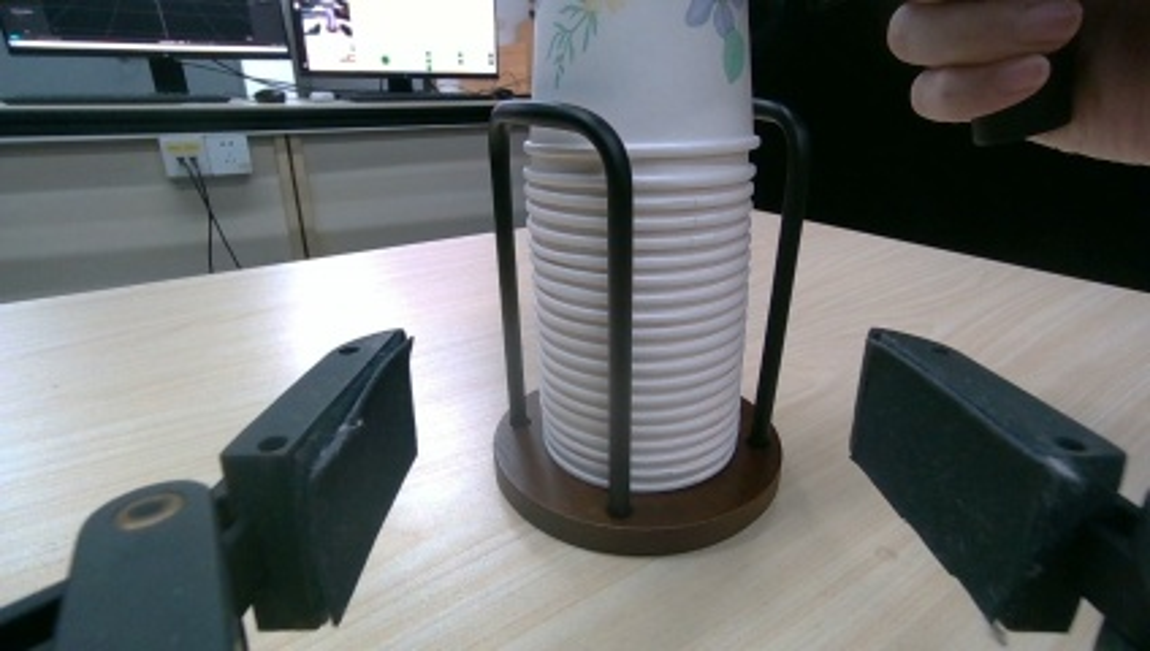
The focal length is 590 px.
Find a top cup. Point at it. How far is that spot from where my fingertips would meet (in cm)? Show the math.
Where the fingertips would meet: pixel (625, 364), depth ≈ 11.4 cm
Top cup: pixel (641, 61), depth ≈ 15.0 cm
Ahead = object depth − fingertip depth = 15.0 − 11.4 = 3.6 cm
Right of the fingertips ≈ 0.7 cm
Down from the fingertips ≈ -7.5 cm
Distance = √(ahead² + right² + down²) = √(3.6² + 0.7² + (-7.5)²) = 8.3 cm
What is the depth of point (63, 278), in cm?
123.7
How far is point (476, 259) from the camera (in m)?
0.486
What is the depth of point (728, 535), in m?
0.186
